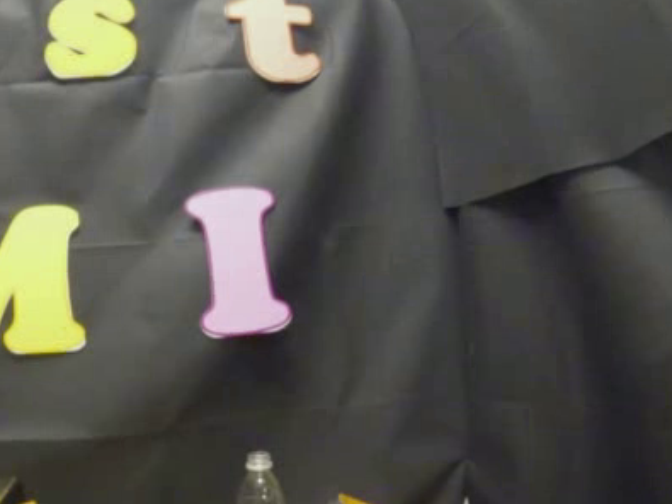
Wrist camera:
**Question:** In this picture, how far from the camera is the surface at [494, 113]? Answer in a sentence.
**Answer:** Looking through the camera, the surface at [494, 113] is about 100.4 cm away.

**Question:** Give the 3D distance separating the surface at [56, 220] and the surface at [494, 113]. Answer in a sentence.
**Answer:** The surface at [494, 113] lies at a distance from the surface at [56, 220] of about 86.2 cm.

**Question:** How much is the distance from the surface at [283, 143] to the surface at [577, 19]? Answer in a sentence.
**Answer:** The actual distance between the surface at [283, 143] and the surface at [577, 19] is close to 64.3 cm.

**Question:** How far away does the surface at [446, 166] sit from the point where this was shot? Answer in a sentence.
**Answer:** The distance between the lens and the surface at [446, 166] is 114.8 cm.

**Question:** what depth is the surface at [426, 135] at
Answer in a sentence.
**Answer:** The distance between the lens and the surface at [426, 135] is 117.9 cm.

**Question:** closest to cam between the surface at [577, 19] and the surface at [196, 169]? Answer in a sentence.
**Answer:** Looking at the surface at [577, 19] and the surface at [196, 169], the camera sits closer to the surface at [577, 19].

